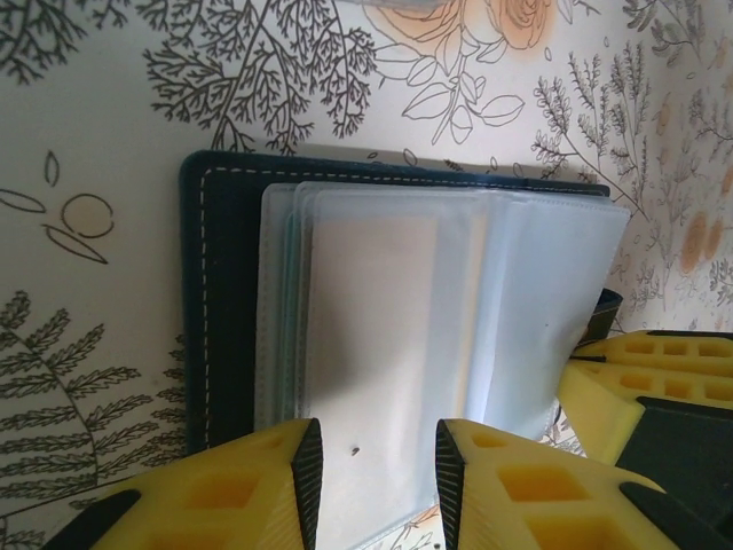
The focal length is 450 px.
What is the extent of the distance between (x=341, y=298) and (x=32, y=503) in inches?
2.59

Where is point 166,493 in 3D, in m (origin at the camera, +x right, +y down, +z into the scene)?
(-0.029, 0.031, 0.063)

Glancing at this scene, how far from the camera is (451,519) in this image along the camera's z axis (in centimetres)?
8.4

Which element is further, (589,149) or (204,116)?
(589,149)

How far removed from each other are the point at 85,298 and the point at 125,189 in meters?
0.020

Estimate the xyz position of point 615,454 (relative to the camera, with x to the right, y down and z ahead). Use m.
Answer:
(0.082, 0.060, 0.149)

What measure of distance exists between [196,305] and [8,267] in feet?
0.095

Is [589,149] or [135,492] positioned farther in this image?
[589,149]

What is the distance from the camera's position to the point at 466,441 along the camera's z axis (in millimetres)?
77

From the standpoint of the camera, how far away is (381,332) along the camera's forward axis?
0.107m

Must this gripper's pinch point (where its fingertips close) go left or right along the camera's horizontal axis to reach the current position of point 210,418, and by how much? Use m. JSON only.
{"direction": "left", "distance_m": 0.035}

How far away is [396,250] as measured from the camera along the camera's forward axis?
0.338 feet

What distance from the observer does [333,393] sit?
102 millimetres

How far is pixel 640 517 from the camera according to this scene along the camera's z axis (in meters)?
0.056

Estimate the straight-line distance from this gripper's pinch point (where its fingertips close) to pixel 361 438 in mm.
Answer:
19

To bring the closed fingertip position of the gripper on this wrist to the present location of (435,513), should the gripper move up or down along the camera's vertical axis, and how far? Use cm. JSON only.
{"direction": "down", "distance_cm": 5.0}

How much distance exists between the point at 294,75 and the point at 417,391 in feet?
0.272

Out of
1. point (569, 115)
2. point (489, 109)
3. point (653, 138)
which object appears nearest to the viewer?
point (489, 109)

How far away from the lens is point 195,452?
3.63 inches

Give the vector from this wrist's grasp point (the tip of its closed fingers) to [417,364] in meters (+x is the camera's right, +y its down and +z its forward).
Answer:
(0.011, -0.011, 0.024)

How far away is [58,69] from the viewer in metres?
0.066

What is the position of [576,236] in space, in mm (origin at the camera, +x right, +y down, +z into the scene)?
(70, -13, 151)

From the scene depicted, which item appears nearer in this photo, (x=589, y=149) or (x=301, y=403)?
(x=301, y=403)

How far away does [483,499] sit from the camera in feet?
0.201

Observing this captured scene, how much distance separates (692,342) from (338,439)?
145 mm

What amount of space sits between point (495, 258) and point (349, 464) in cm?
6.9

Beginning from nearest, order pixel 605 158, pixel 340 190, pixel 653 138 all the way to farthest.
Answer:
1. pixel 340 190
2. pixel 605 158
3. pixel 653 138
